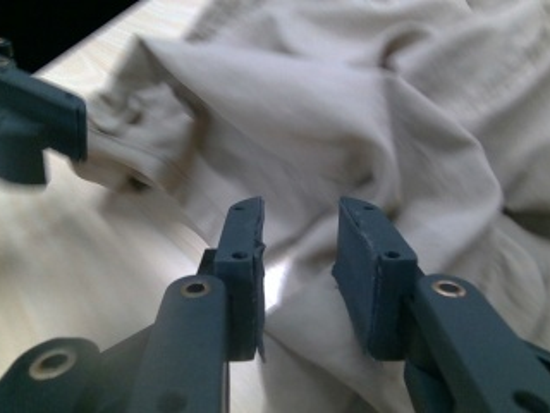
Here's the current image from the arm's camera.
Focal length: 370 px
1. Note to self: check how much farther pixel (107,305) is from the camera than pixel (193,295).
approx. 11.9cm
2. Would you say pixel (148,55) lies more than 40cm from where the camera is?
no
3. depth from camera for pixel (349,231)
approx. 9.7cm
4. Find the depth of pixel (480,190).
approx. 12.6cm
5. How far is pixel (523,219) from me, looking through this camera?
approx. 14.5cm
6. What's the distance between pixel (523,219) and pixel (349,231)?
approx. 9.1cm
